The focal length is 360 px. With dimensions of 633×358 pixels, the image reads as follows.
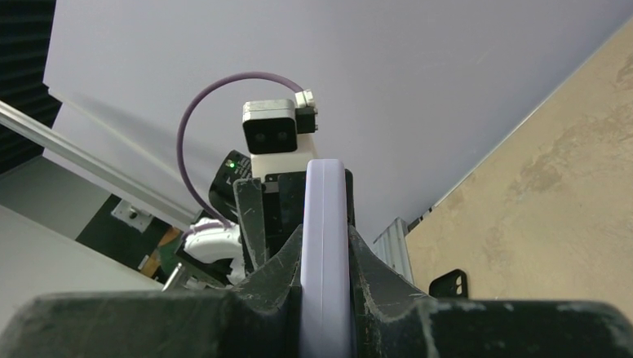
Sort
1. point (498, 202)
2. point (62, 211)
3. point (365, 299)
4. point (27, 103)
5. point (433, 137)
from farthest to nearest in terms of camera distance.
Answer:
point (62, 211) → point (27, 103) → point (433, 137) → point (498, 202) → point (365, 299)

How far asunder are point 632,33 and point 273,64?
620 mm

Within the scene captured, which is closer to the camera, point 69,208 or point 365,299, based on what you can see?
point 365,299

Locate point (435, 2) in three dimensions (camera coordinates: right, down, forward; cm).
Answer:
(21.3, -31.6, 62.9)

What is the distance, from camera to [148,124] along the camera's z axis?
91.4cm

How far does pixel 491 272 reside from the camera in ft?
1.708

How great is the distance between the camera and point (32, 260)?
8.526 feet

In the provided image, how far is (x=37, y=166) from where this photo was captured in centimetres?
330.8

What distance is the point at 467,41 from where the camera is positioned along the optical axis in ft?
2.137

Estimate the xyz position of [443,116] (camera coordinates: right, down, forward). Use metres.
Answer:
(0.265, -0.131, 0.729)

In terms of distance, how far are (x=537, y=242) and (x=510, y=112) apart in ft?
1.072

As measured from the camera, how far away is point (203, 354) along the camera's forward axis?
33 mm

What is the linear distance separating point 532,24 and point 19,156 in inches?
159.05

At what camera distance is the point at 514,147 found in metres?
0.636

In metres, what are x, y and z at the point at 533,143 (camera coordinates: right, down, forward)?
(0.375, -0.061, 0.596)

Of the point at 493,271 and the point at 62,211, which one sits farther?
the point at 62,211

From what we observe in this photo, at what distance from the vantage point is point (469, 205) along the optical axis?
0.659 m

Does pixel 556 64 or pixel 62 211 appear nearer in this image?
pixel 556 64

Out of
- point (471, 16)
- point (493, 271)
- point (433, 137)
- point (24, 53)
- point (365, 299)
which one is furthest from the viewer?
point (24, 53)

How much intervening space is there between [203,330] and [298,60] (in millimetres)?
737

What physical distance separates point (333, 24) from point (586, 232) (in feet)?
1.748

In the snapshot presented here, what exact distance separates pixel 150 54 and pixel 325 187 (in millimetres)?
831

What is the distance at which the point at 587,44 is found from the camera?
62.1 cm
